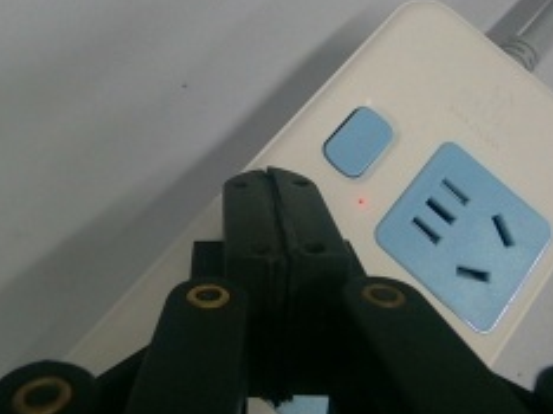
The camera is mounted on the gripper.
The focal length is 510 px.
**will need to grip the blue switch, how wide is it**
0.012 meters.

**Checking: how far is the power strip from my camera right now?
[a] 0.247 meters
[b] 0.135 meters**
[b] 0.135 meters

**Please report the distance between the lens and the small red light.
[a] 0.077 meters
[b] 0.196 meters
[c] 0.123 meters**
[c] 0.123 meters

